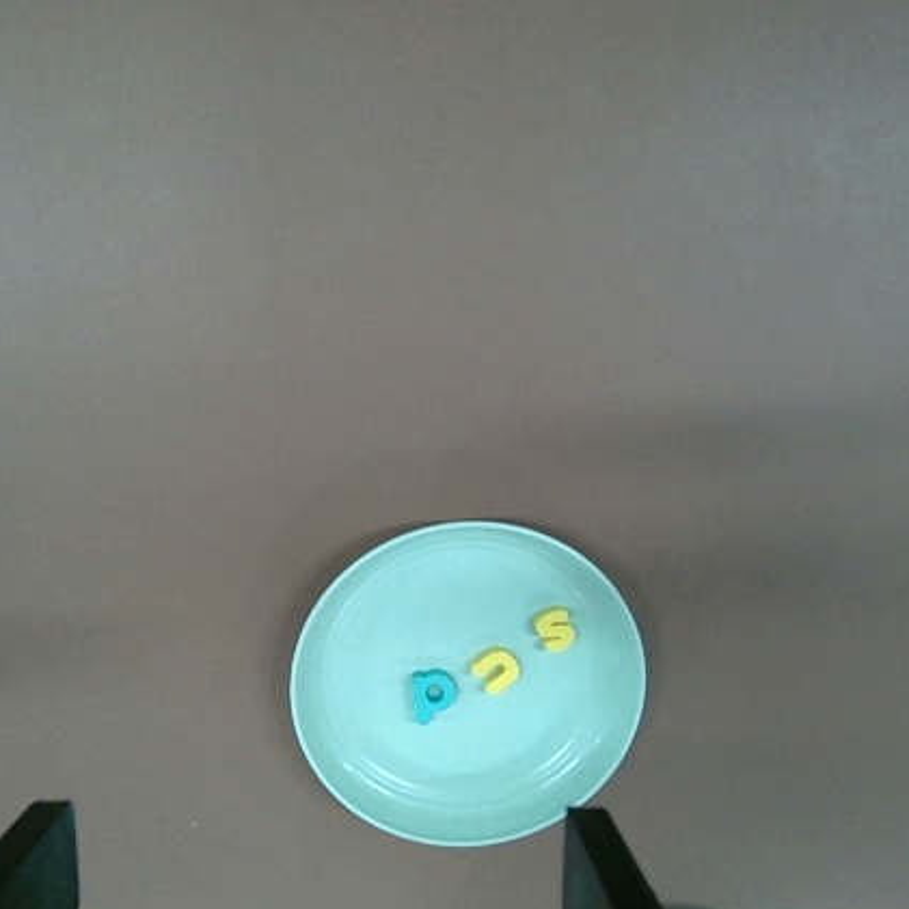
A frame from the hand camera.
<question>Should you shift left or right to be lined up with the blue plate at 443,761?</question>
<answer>right</answer>
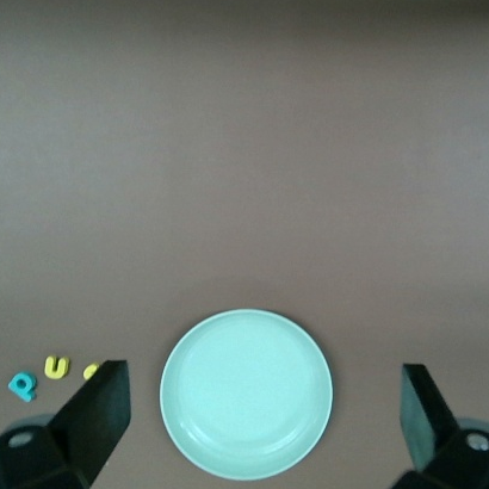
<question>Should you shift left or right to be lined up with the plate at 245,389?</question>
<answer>left</answer>
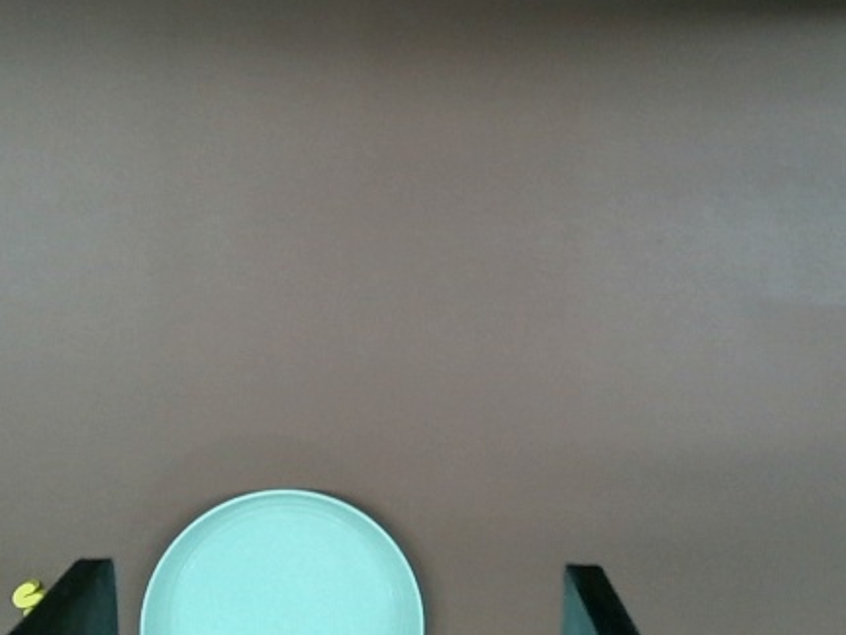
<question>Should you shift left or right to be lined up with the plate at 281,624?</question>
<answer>left</answer>
